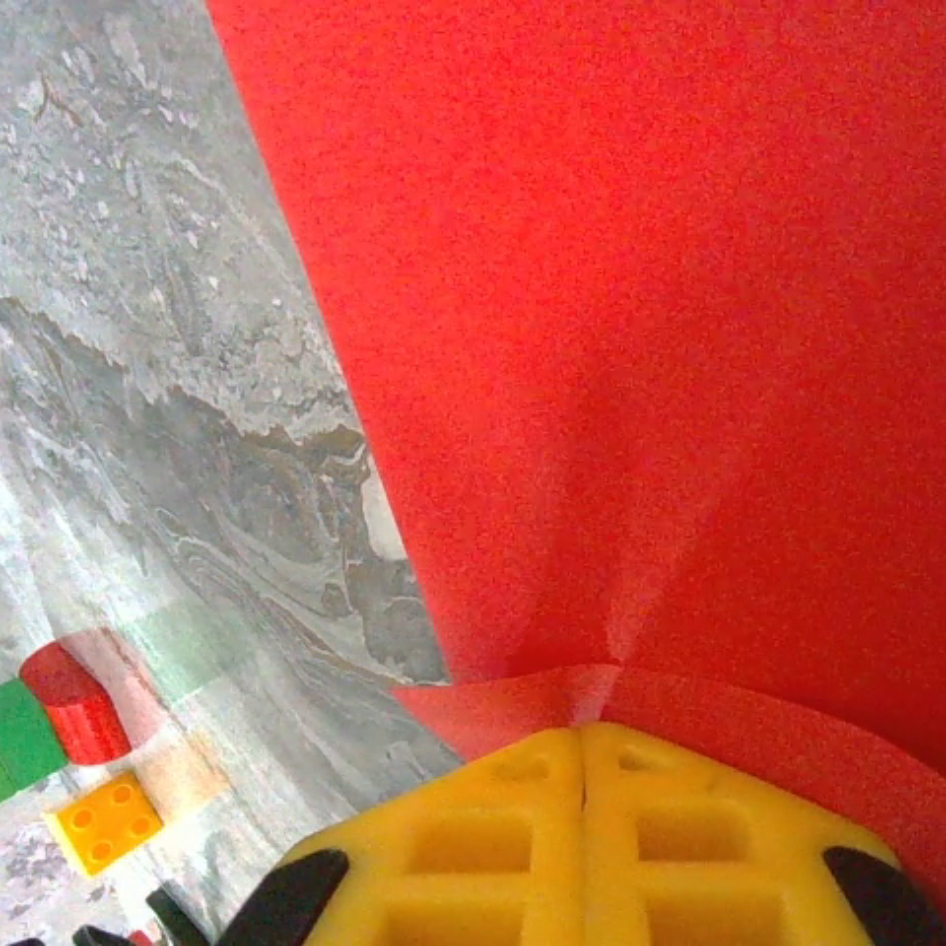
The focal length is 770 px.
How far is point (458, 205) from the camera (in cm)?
7.4
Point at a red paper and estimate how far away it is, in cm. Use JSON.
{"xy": [765, 330], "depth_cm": 5.7}
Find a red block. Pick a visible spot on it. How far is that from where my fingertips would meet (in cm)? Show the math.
Where the fingertips would meet: at (586, 765), depth: about 9.3 cm
Red block: at (77, 708), depth: about 30.5 cm
Ahead = object depth - fingertip depth = 30.5 - 9.3 = 21.2 cm
Right of the fingertips: about -20.2 cm
Down from the fingertips: about 5.9 cm
Straight-line distance = sqrt(ahead^2 + right^2 + down^2) = sqrt(21.2^2 + (-20.2)^2 + 5.9^2) = 29.9 cm
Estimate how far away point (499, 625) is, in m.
0.10
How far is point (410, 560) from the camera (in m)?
0.11
